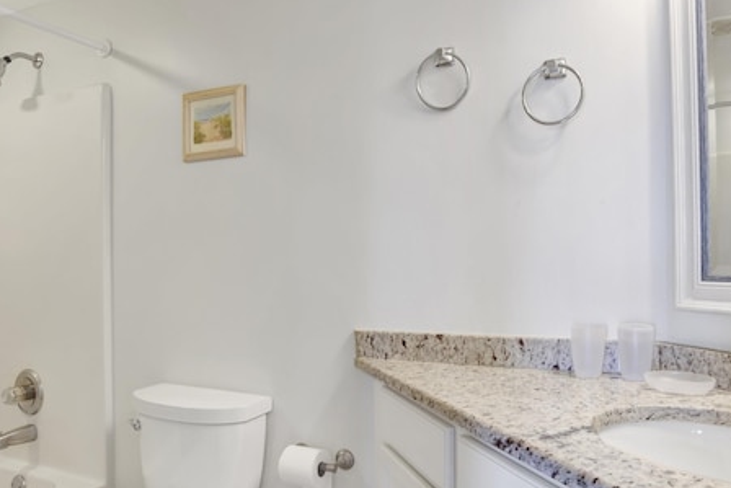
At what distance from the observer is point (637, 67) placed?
114cm

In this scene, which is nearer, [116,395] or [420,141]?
[420,141]

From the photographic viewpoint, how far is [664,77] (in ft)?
3.64

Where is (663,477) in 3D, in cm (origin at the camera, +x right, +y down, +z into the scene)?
(39, 30, 56)

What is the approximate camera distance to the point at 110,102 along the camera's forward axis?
192 centimetres

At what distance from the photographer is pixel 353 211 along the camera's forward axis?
56.6 inches

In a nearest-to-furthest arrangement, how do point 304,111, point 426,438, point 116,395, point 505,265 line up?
point 426,438 → point 505,265 → point 304,111 → point 116,395

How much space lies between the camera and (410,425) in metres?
1.10

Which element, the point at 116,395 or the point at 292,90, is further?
the point at 116,395

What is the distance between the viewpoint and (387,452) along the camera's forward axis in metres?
1.24

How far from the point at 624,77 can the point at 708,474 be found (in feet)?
3.00

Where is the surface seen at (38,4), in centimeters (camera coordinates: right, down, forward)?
(-137, -101, 215)

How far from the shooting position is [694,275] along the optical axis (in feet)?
3.42

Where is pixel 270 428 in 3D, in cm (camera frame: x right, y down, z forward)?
(-31, 61, 154)

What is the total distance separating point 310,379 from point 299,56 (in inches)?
40.5

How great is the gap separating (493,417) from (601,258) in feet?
1.90

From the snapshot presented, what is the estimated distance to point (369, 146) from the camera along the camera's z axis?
4.67 feet

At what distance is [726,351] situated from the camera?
975 mm

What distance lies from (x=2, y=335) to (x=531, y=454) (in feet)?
7.64

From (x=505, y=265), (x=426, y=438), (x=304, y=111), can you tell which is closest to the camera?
(x=426, y=438)

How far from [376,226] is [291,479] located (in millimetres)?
792

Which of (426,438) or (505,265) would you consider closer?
(426,438)

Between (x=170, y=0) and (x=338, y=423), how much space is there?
1607 millimetres
